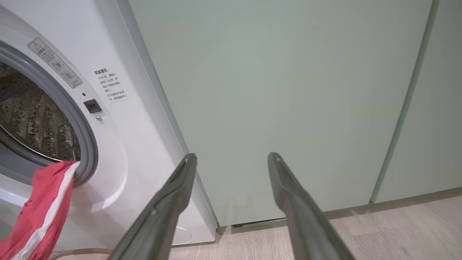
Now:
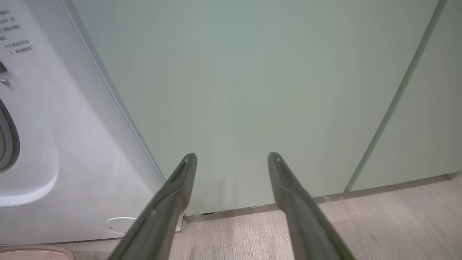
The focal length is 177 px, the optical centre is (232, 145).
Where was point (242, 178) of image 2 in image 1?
[269, 189]
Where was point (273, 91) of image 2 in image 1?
[292, 116]
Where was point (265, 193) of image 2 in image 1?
hidden
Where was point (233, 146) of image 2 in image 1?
[261, 161]
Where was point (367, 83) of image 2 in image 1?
[372, 104]
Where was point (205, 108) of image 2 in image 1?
[240, 132]
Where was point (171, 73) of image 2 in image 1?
[216, 108]
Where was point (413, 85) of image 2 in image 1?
[416, 103]
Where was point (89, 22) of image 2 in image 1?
[164, 78]
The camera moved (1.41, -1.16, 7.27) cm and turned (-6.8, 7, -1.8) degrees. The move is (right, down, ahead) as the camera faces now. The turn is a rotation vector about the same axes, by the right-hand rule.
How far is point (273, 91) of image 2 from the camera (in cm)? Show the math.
Same point in image 1: (292, 116)
Lens distortion: small
With the camera's turn undone = (292, 116) rotated by (6.8, -7, 1.8) degrees = (271, 97)
Shift in y = 97 - 91 = 6 px, too small to triangulate
Depth ≈ 25.2 cm
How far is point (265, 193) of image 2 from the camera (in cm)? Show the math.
Same point in image 1: hidden, so can't triangulate
Depth ≈ 42.7 cm
